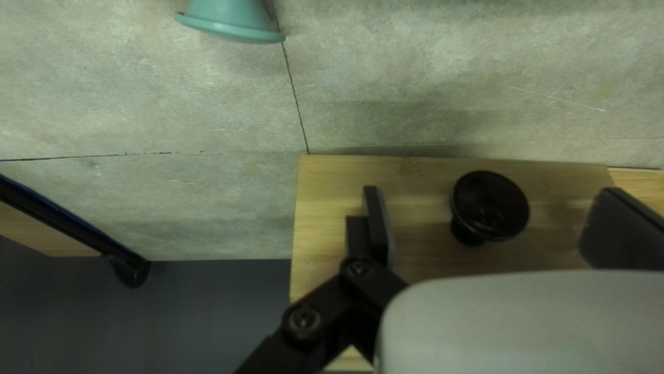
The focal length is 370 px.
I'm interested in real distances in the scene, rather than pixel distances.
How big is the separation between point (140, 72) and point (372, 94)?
15.8cm

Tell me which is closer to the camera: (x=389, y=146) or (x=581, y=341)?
(x=581, y=341)

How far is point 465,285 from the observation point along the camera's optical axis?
0.079 meters

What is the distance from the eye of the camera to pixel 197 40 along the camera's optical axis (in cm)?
22.4

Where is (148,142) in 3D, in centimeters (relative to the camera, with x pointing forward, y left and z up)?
(31.7, 15.8, 3.9)

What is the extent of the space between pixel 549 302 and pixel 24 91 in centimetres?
33.7

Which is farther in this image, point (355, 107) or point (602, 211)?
point (355, 107)

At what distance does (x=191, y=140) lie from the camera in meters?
0.314

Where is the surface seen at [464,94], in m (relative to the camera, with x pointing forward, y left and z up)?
(0.261, -0.093, 0.066)

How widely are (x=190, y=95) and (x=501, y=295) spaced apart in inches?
9.86

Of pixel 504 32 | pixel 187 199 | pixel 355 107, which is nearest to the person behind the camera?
pixel 504 32

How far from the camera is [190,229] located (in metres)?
0.489

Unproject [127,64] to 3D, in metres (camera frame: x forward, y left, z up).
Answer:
(0.241, 0.134, 0.080)

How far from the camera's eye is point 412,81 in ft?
0.826

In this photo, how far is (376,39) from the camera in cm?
22.1

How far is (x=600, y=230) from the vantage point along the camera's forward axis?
14.2cm

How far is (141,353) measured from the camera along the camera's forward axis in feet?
1.935

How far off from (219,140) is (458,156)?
0.689ft

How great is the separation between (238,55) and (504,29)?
0.527 ft

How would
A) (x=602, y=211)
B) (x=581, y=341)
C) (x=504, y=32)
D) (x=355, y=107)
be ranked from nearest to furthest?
1. (x=581, y=341)
2. (x=602, y=211)
3. (x=504, y=32)
4. (x=355, y=107)

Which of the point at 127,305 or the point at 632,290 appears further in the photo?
the point at 127,305

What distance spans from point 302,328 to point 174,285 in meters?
0.601

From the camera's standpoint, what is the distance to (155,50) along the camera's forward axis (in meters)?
0.231
